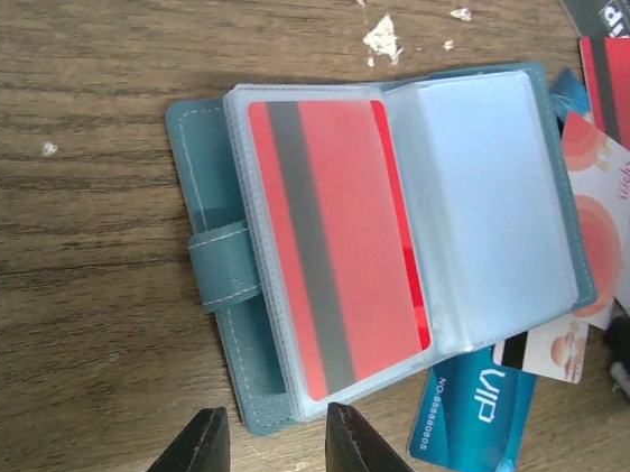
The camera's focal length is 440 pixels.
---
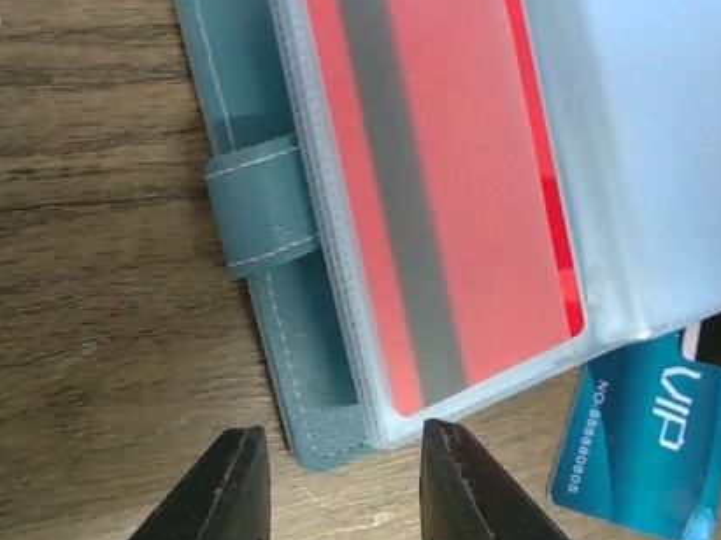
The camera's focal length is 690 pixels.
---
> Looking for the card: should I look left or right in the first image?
right
